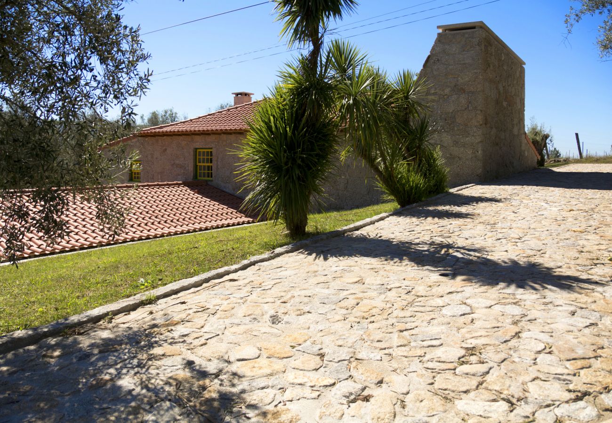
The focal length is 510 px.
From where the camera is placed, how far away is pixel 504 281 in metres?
5.66

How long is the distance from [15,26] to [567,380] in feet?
16.8

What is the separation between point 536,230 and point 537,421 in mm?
5892

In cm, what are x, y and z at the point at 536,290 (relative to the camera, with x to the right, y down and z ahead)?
(236, 81, 526)

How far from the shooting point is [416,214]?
430 inches

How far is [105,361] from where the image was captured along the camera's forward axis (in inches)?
159

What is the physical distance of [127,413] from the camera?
3.24 meters

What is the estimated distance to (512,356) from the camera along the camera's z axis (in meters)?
3.80

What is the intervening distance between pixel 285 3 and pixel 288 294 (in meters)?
5.46

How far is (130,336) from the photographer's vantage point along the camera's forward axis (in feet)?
14.9

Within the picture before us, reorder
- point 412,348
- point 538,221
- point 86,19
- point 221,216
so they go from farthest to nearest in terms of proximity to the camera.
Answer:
1. point 221,216
2. point 538,221
3. point 86,19
4. point 412,348

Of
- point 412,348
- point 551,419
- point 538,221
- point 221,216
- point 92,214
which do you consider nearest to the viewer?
point 551,419

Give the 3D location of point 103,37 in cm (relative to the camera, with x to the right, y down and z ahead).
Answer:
(-193, -166, 489)

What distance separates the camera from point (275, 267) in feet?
23.0

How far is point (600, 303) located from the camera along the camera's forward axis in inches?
189

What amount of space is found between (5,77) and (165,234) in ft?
30.2

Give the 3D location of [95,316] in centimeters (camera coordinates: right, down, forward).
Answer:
(-206, 103, 503)

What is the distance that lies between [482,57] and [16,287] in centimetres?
1303

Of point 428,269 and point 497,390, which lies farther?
point 428,269

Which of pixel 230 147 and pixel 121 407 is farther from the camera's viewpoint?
pixel 230 147

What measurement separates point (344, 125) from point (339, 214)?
393 centimetres

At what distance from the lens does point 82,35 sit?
4832mm

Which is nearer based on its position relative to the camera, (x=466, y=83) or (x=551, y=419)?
(x=551, y=419)
